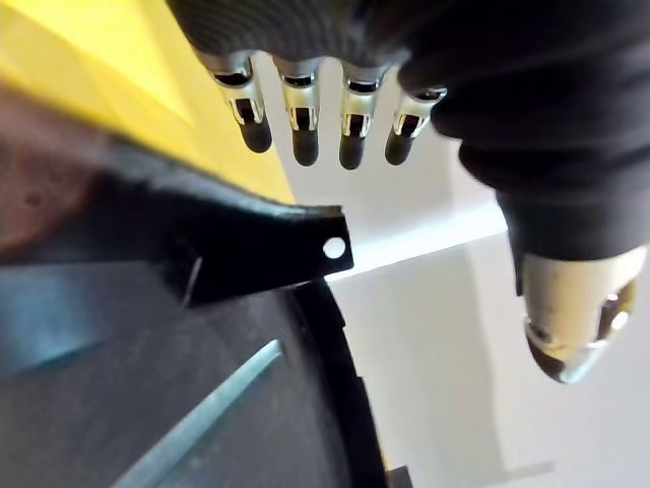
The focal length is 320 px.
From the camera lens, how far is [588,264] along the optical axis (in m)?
0.16

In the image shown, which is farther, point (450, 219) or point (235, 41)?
point (450, 219)

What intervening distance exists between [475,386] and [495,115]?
0.81 m

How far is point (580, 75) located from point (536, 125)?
0.040 feet

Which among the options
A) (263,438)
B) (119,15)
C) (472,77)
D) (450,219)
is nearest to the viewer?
(472,77)

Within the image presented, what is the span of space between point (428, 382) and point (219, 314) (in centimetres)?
77.1

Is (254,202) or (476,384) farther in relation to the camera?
(476,384)

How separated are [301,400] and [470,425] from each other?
2.736 ft

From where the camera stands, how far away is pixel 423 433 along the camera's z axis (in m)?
0.80

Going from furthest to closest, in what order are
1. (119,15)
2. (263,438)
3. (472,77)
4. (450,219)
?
(450,219) > (119,15) > (263,438) > (472,77)

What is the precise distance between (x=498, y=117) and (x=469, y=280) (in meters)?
0.66

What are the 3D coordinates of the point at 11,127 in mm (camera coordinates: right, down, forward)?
(-86, -36, 83)

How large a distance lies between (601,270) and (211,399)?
184 mm

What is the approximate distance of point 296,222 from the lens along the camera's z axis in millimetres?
75

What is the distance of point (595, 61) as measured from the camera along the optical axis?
0.214 ft

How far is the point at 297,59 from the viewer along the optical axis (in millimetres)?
67

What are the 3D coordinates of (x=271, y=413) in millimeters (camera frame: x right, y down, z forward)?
(-19, 47, 99)

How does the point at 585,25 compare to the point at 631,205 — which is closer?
the point at 585,25

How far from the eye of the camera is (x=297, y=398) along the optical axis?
11.8 centimetres

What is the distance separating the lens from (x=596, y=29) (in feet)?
0.23

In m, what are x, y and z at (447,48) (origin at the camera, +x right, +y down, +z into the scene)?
(0.020, -0.038, 0.056)

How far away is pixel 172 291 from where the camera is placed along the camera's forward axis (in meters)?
0.07

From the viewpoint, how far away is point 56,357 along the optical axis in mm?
47
